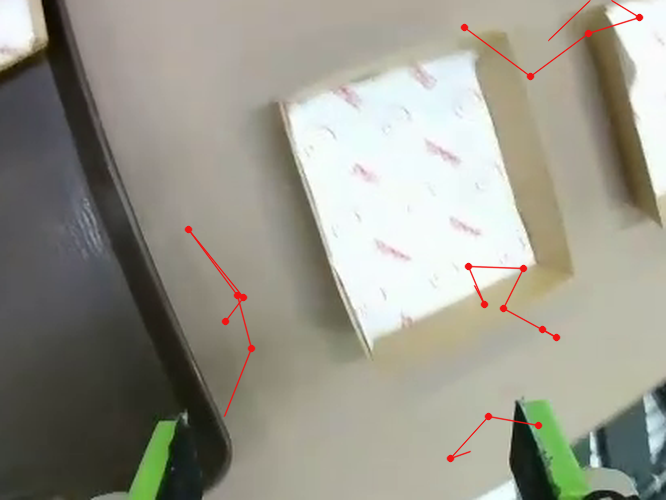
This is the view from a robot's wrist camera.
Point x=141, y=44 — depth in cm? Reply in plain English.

Point x=141, y=44 sits about 26.8cm away.

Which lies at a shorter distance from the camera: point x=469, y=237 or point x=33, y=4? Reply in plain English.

Going with point x=33, y=4.

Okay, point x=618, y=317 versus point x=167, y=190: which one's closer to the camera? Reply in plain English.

Point x=167, y=190 is the nearer one.

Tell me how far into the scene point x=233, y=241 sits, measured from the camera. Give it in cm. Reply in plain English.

About 29.3cm.

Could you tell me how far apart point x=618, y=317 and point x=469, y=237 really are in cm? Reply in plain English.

About 13.3cm, straight-line.

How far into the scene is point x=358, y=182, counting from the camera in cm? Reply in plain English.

It's about 30.5cm away.

